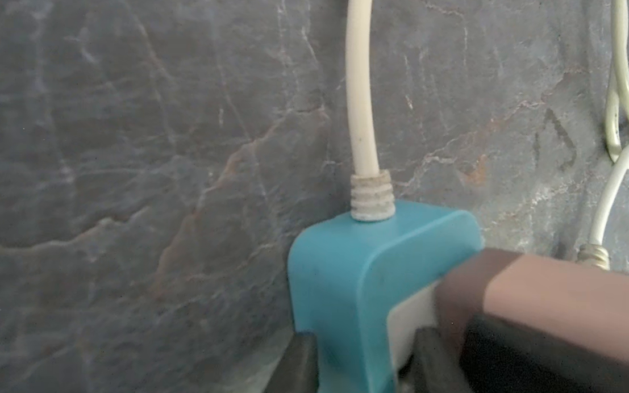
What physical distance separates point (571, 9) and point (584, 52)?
0.091 feet

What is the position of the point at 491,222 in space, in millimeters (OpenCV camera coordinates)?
(79, 11, 166)

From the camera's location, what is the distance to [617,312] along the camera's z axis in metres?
0.070

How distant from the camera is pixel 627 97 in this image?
20.9cm

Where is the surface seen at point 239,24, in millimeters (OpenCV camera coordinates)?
(-20, -43, 100)

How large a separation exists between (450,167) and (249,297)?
0.295 ft

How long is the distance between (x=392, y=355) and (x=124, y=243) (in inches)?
2.56

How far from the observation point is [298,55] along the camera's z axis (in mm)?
110

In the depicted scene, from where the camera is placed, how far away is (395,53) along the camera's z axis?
0.130 m

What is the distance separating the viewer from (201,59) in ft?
0.316

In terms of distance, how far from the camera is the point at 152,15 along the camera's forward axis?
9.0 cm

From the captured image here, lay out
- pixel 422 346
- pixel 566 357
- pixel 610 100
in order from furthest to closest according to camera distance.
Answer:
pixel 610 100 → pixel 422 346 → pixel 566 357

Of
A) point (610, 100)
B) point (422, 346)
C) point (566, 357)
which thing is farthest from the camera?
point (610, 100)

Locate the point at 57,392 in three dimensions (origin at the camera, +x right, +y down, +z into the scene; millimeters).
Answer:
(-51, 36, 90)

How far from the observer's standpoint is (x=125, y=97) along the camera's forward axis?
8.9 centimetres

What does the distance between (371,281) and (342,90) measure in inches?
2.27

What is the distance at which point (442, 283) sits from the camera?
0.326 ft

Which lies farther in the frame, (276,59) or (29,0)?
(276,59)

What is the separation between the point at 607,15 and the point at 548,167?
5.10 inches

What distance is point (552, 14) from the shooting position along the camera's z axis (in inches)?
7.39

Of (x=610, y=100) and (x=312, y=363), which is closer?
(x=312, y=363)

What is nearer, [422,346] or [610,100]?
[422,346]

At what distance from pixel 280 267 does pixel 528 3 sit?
0.172 meters
